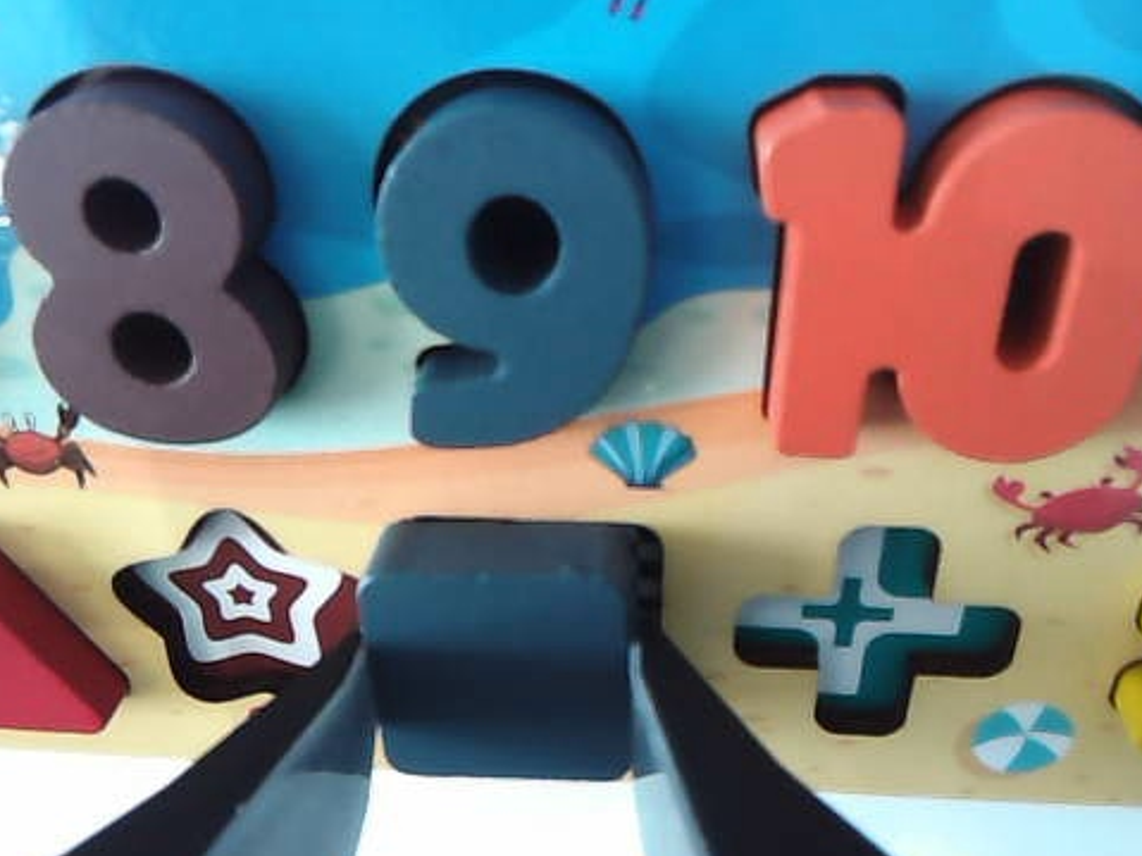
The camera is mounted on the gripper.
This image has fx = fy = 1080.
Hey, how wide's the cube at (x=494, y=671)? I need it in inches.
Approx. 1.2in
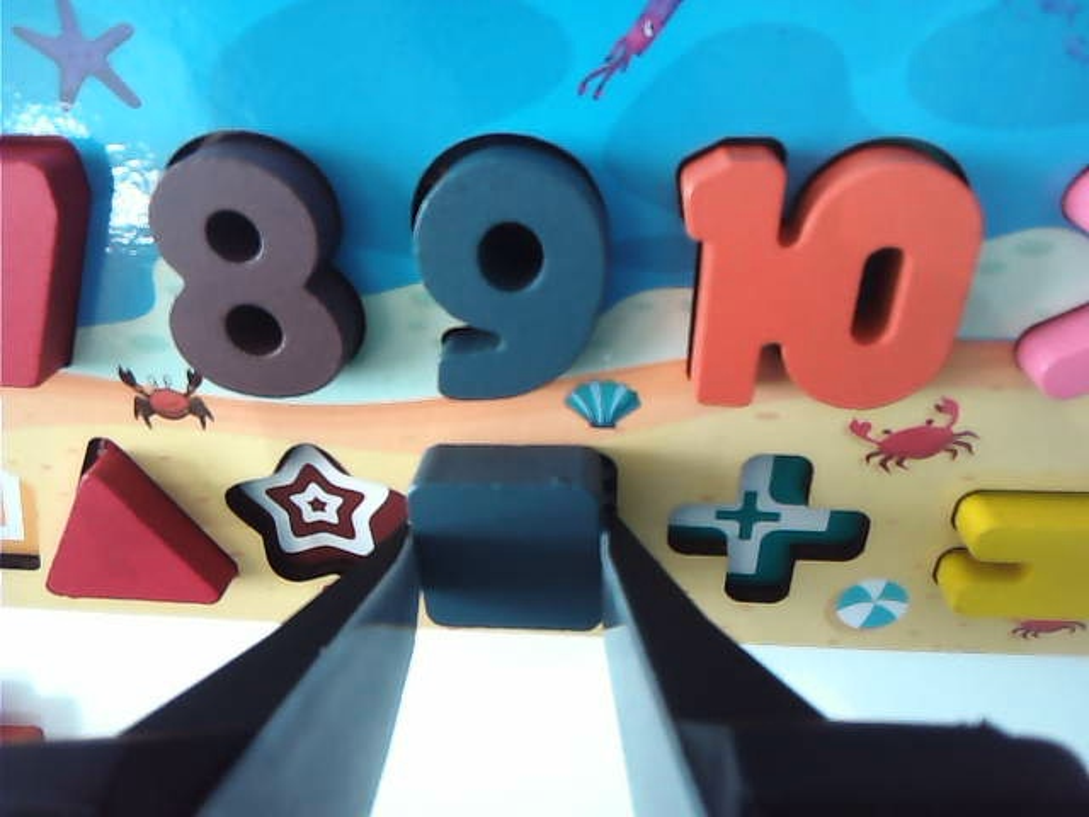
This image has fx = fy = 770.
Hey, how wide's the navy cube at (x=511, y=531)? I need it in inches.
Approx. 1.2in
